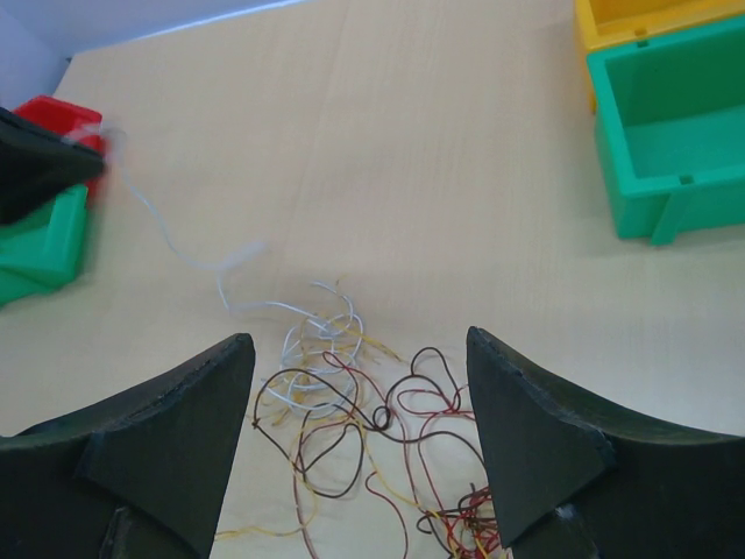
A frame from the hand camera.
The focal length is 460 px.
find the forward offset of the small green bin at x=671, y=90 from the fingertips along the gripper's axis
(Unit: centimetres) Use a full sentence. The approach depth from the fingertips to the small green bin at x=671, y=90 is about 24.0 centimetres.
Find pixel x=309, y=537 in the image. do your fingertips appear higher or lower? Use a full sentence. The fingertips are higher in the image.
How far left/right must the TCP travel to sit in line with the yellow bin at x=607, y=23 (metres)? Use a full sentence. Compared with the fingertips, the yellow bin at x=607, y=23 sits off to the side by 0.217 metres to the right.
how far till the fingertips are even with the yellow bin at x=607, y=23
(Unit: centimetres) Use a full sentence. The approach depth from the fingertips to the yellow bin at x=607, y=23 is about 36.0 centimetres.
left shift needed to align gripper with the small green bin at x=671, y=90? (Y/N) N.
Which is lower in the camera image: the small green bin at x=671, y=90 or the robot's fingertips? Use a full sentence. In the camera image, the robot's fingertips appear lower than the small green bin at x=671, y=90.
